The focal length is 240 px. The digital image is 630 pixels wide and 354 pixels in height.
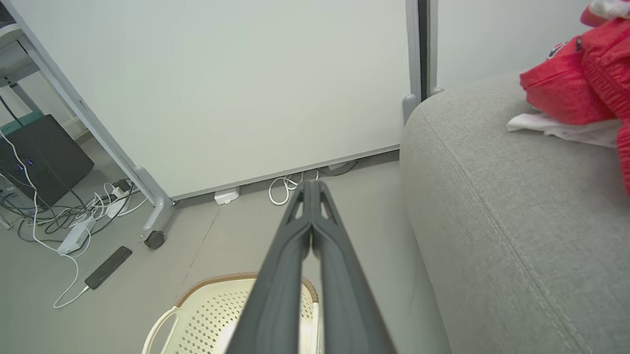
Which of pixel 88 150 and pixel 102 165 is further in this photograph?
pixel 88 150

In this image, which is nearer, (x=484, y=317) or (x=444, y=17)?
(x=484, y=317)

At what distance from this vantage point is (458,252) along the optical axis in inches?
9.91

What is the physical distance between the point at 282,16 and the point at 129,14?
0.378m

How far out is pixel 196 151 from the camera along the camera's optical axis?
0.809 metres

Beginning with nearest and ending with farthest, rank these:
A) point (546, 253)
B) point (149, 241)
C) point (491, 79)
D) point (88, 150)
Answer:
1. point (546, 253)
2. point (491, 79)
3. point (149, 241)
4. point (88, 150)

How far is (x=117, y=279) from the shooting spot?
30.45 inches

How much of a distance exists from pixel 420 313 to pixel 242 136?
669mm

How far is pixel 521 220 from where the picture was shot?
0.659ft

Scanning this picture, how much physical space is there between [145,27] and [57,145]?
1.698m

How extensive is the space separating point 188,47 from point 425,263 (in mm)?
737

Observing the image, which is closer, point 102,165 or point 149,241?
point 149,241

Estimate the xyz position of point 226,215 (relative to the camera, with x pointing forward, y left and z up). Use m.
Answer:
(0.875, 0.313, -0.145)

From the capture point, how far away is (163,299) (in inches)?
26.06

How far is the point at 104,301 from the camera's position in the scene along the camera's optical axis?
2.352 feet

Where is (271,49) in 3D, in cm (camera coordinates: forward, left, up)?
(61.9, 10.6, 32.7)

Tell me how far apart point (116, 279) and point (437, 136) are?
1.023 metres

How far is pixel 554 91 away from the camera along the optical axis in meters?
0.215

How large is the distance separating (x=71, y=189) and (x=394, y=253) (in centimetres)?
214.6

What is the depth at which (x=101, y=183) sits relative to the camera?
5.053ft

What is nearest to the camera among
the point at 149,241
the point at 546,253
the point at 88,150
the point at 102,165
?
the point at 546,253

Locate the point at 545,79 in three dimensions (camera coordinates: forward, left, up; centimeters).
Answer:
(22.0, -22.6, 9.3)

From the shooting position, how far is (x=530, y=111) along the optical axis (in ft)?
0.926
